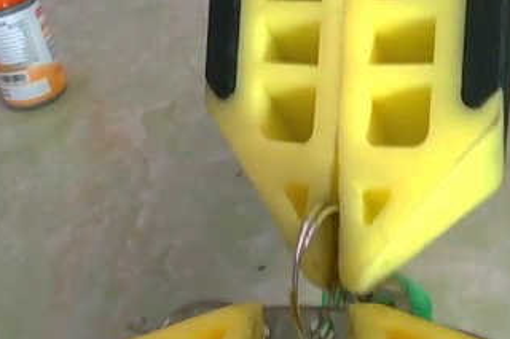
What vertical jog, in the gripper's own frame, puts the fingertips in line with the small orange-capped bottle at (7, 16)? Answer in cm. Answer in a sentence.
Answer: In gripper coordinates, the vertical correction needed to align with the small orange-capped bottle at (7, 16) is 10.2 centimeters down.
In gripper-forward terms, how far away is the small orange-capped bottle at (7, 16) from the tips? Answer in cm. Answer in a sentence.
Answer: Along the gripper's pointing direction, the small orange-capped bottle at (7, 16) lies ahead of the fingertips by 36.7 centimeters.
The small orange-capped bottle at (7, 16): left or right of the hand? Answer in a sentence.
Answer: Measured against the claw, the small orange-capped bottle at (7, 16) lies left.
